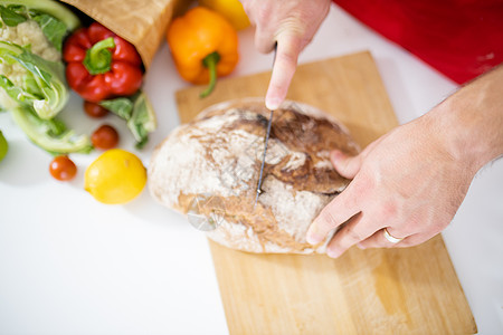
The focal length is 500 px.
If you measured straight from the red bell pepper at pixel <102, 64> to the round crusty bread at pixel <235, 168> with a ruler, what would you get? Round it.
~22 cm

I'd like the distance from the camera to the lemon. Round it.
~59 cm

how far the knife at pixel <265, 144> from the lemon at pixel <115, 176>
Round it.
~18 cm

Kindly provide the distance between the orange bell pepper at pixel <202, 47> and the surface at <145, 19>. Round it.
~8 cm

